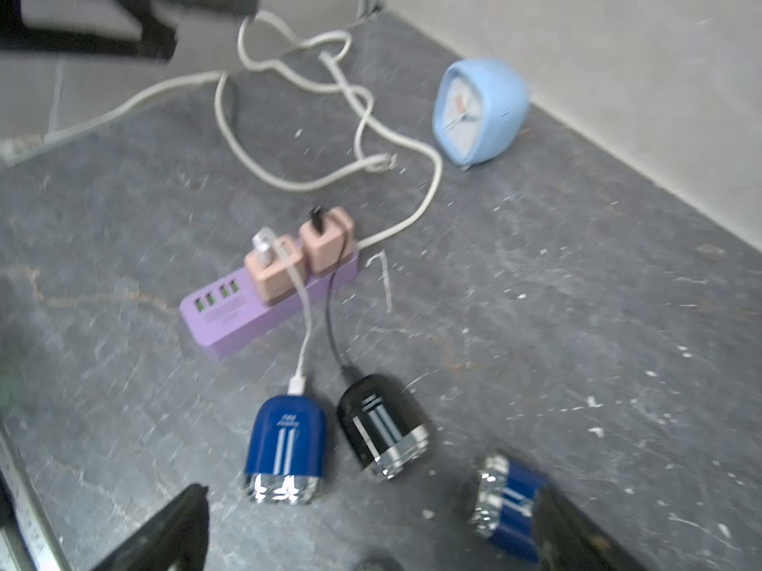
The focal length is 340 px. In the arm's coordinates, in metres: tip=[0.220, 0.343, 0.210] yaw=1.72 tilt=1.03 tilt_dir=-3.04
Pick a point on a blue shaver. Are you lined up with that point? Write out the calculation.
Blue shaver: at (288, 445)
Going straight down, the gripper lands at: (355, 521)
Gap right in the image: about -0.050 m
Gap up in the image: about 0.041 m
Image right, in the arm's axes = (cos(yaw), sin(yaw)) = (cos(1.72), sin(1.72)) = (-0.149, 0.989)
Image up, in the arm's axes = (-sin(yaw), cos(yaw)) = (-0.989, -0.149)
Move = gap right * image right + gap up * image up = -0.050 * (-0.149, 0.989) + 0.041 * (-0.989, -0.149) = (-0.033, -0.056) m
Target = tip + move = (0.220, 0.343) + (-0.033, -0.056) = (0.187, 0.287) m
Length of the move = sqrt((-0.033)^2 + (-0.056)^2) = 0.065 m
Lined up (within 0.02 m)? 0.065 >= 0.02, so no
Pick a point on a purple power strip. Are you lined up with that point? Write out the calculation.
Purple power strip: at (227, 313)
Going straight down, the gripper lands at: (355, 521)
Gap right in the image: about -0.113 m
Gap up in the image: about 0.134 m
Image right, in the arm's axes = (cos(yaw), sin(yaw)) = (cos(1.72), sin(1.72)) = (-0.149, 0.989)
Image up, in the arm's axes = (-sin(yaw), cos(yaw)) = (-0.989, -0.149)
Move = gap right * image right + gap up * image up = -0.113 * (-0.149, 0.989) + 0.134 * (-0.989, -0.149) = (-0.116, -0.132) m
Target = tip + move = (0.220, 0.343) + (-0.116, -0.132) = (0.104, 0.211) m
Length of the move = sqrt((-0.116)^2 + (-0.132)^2) = 0.176 m
Lined up (within 0.02 m)? 0.176 >= 0.02, so no
